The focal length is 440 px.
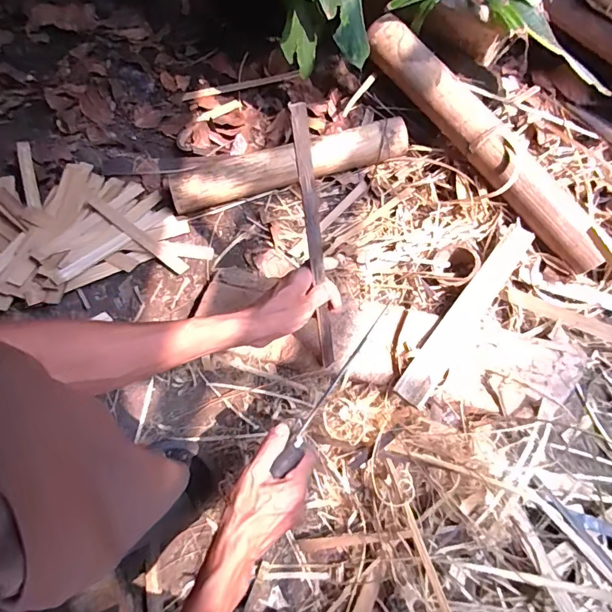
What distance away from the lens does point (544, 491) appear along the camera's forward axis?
1.873 feet

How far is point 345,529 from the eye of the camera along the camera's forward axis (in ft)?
1.971

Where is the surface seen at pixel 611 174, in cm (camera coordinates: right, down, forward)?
(56.5, -24.4, 78.7)

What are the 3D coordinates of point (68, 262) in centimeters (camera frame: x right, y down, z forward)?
(-38.3, -7.2, 71.3)

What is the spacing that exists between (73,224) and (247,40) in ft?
2.119

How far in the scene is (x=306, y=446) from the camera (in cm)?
52.0

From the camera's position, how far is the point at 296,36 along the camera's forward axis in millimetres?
744

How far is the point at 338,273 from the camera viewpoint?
2.375 feet

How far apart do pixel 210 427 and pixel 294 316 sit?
262 mm

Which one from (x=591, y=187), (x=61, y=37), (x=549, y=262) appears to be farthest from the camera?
(x=61, y=37)

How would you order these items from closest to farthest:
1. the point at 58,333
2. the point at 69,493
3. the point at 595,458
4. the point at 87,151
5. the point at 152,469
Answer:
the point at 69,493 < the point at 152,469 < the point at 58,333 < the point at 595,458 < the point at 87,151

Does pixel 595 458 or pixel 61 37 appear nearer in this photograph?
pixel 595 458

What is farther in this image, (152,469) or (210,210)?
(210,210)

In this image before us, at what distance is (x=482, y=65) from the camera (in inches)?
32.84

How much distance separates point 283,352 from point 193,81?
694mm

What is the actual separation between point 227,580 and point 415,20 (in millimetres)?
864

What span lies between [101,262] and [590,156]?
0.907 m

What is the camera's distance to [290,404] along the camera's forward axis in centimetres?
64.8

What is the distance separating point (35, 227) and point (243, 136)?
42.1 centimetres

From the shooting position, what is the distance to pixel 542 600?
0.525 metres

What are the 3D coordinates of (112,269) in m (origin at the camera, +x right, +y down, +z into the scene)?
(-0.326, -0.065, 0.746)

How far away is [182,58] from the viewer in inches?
40.42

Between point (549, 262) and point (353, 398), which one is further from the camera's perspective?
point (549, 262)
